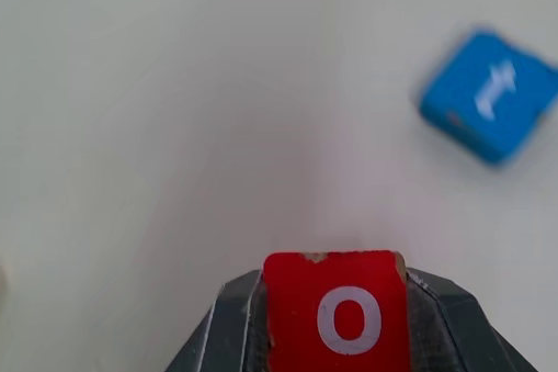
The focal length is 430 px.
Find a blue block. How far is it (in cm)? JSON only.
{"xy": [491, 94], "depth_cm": 12.5}
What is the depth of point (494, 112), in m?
0.125
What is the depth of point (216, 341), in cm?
6.9
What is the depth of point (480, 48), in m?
0.129
